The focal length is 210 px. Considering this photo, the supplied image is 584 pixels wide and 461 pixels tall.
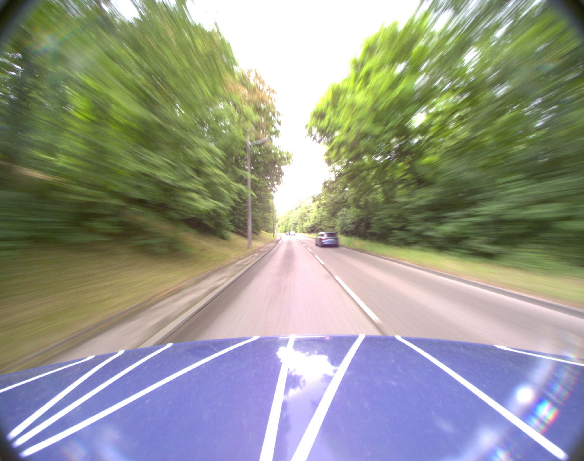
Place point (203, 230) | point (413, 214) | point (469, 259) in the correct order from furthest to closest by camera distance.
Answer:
1. point (203, 230)
2. point (413, 214)
3. point (469, 259)

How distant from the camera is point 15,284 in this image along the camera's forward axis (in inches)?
145

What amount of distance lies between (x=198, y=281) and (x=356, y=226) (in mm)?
18073

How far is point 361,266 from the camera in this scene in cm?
923

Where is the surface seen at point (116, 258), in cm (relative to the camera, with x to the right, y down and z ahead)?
(-520, 77, 602)

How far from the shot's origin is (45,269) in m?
4.32

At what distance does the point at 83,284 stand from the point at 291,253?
12333 millimetres

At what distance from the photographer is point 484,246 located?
694 centimetres

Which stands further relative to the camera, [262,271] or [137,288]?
[262,271]

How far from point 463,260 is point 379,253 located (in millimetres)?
4109

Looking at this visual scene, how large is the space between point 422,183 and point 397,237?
13.0ft

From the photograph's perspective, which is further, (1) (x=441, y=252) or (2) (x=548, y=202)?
(1) (x=441, y=252)

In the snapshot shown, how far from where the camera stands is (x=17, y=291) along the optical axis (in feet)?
11.8

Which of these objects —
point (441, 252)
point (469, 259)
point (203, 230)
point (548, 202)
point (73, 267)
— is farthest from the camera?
point (203, 230)

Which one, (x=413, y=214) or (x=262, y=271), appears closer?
(x=262, y=271)

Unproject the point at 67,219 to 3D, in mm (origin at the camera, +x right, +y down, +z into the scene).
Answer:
(-5657, -328, 5139)

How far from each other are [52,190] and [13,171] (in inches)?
37.2

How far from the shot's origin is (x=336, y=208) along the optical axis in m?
33.3

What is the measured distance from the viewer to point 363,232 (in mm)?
21977

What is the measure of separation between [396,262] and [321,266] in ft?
11.6

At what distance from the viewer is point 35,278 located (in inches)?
157

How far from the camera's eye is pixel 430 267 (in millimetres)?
7383

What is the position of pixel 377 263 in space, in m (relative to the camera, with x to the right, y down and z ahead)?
(4.18, 1.51, 10.14)
